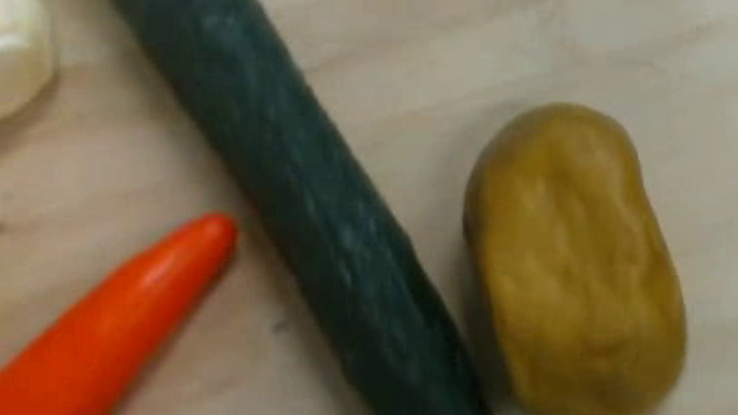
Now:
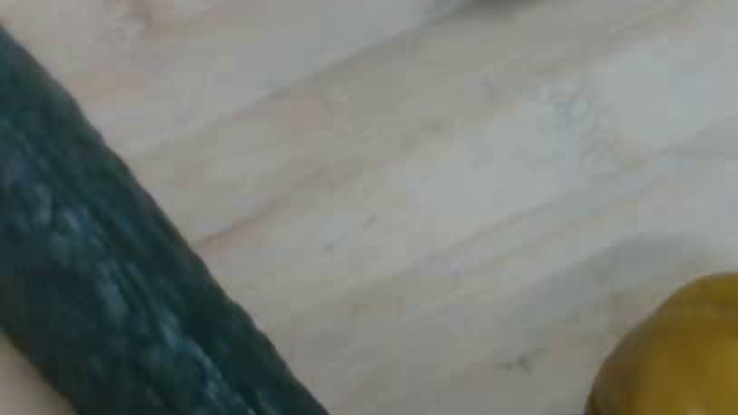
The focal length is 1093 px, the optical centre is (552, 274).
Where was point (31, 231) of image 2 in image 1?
[208, 27]
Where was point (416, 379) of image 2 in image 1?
[424, 174]
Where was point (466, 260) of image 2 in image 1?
[467, 105]
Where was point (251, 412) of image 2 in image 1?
[326, 153]
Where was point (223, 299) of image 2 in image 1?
[315, 94]
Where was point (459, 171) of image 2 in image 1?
[471, 50]
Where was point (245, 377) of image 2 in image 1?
[324, 135]
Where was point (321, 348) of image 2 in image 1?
[366, 147]
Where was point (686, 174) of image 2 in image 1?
[615, 72]
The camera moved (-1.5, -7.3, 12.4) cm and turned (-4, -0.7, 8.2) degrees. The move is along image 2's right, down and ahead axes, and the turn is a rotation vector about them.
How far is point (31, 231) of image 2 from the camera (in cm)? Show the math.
Match in image 1: (208, 27)
Lens distortion: small
Without the rotation = (208, 27) rotated by (4, 0.7, -8.2) degrees = (179, -1)
Parallax in y = -1 - 231 = -232 px
Pixels from centre = -1 - 274 = -275 px
Depth = (focal length * move down - pixels from centre * move ahead) / parallax = (1093 * (-7.3) - (-275) * 12.4) / (-232) = (-7978.9 - (-3410)) / (-232) = -4568.9 / (-232) = 19.7 cm
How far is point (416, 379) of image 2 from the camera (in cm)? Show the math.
Match in image 1: (424, 174)
Lens distortion: small
Without the rotation = (424, 174) rotated by (4, 0.7, -8.2) degrees = (418, 115)
Parallax in y = 115 - 379 = -264 px
Pixels from centre = 115 - 274 = -159 px
Depth = (focal length * move down - pixels from centre * move ahead) / parallax = (1093 * (-7.3) - (-159) * 12.4) / (-264) = (-7978.9 - (-1971.6)) / (-264) = -6007.3 / (-264) = 22.8 cm
